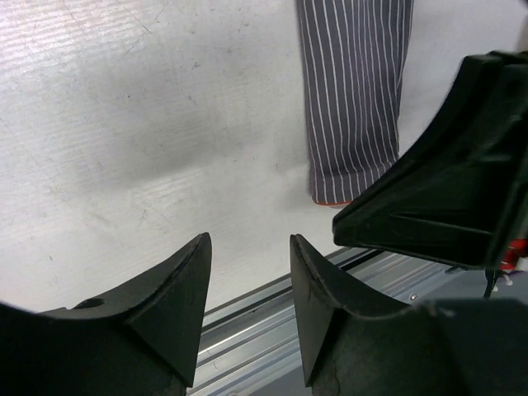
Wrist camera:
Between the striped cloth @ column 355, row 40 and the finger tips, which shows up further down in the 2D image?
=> the finger tips
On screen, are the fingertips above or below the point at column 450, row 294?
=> above
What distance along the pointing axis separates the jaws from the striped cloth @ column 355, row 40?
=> 16.2cm
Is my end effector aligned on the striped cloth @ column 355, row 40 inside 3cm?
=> no
